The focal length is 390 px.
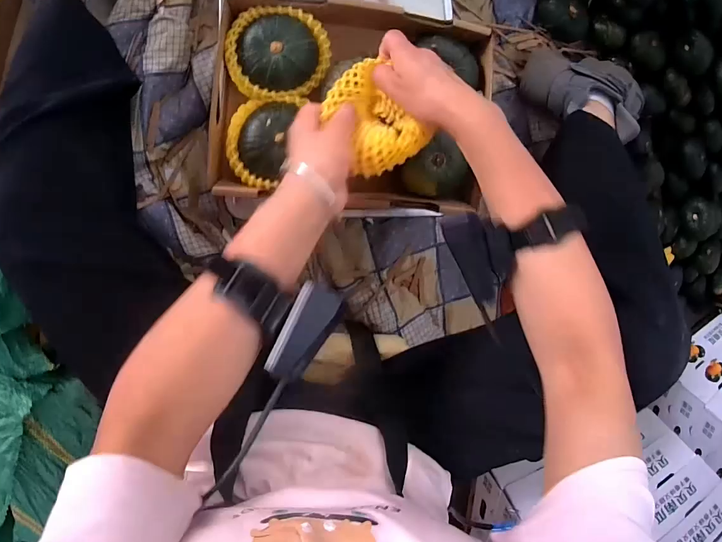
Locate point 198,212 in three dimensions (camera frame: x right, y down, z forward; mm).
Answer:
(-225, -80, 504)

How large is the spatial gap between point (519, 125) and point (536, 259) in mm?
394

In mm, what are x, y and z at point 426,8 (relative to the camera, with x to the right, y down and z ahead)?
(96, -325, 404)

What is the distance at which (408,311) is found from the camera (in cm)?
60.4

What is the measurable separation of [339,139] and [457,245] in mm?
130

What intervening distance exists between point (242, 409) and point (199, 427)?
0.184 feet

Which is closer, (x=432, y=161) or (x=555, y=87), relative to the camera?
(x=432, y=161)

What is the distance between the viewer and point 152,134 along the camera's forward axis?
0.439m

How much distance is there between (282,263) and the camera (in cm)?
27.8

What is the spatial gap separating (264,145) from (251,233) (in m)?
0.138

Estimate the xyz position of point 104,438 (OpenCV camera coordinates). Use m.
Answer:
(-0.160, 0.115, 0.195)

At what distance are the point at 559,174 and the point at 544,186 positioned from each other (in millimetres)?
285

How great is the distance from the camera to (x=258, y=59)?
1.142 feet

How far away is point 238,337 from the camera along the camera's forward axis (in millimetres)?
256

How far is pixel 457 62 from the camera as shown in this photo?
38.4 cm

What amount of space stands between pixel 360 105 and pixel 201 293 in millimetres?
232

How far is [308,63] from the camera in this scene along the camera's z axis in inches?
14.42

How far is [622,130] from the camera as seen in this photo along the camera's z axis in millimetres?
431

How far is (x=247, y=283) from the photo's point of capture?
0.258 meters
